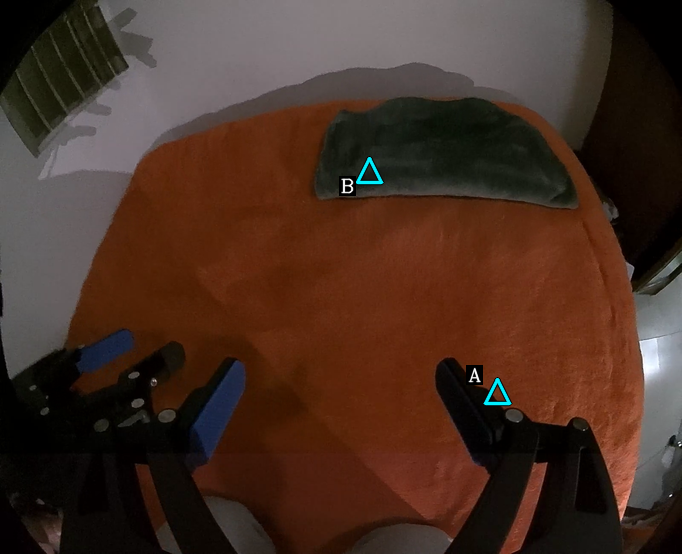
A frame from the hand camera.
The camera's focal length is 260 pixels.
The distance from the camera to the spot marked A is 0.276 metres.
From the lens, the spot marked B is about 0.469 metres away.
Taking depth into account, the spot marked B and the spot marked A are 0.434 metres apart.
